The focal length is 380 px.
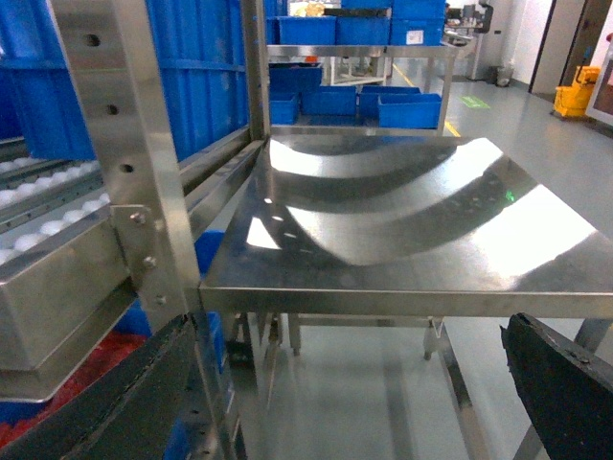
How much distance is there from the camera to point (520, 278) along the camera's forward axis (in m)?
0.456

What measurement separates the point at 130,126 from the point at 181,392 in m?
0.277

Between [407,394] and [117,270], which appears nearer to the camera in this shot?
[117,270]

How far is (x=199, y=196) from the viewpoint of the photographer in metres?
0.508

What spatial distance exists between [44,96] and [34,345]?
1.929 ft

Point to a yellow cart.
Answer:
[575,86]

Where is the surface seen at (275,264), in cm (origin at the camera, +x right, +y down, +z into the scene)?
(-4.7, 3.2, 48.4)

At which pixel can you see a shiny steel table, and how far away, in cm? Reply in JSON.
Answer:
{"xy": [402, 220], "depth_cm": 58.5}

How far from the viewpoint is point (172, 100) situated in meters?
0.659

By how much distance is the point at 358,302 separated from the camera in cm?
44.4

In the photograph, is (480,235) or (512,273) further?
(480,235)

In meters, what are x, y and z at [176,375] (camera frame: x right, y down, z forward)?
(-0.031, 0.031, 0.088)

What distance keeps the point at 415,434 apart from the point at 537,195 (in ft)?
2.587

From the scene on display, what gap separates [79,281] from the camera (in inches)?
12.23

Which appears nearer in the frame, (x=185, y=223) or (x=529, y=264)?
(x=185, y=223)

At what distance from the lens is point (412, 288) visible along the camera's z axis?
443 mm

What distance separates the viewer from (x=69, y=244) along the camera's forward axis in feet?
0.977

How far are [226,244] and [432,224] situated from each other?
30.2cm

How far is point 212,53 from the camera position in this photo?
79.1cm
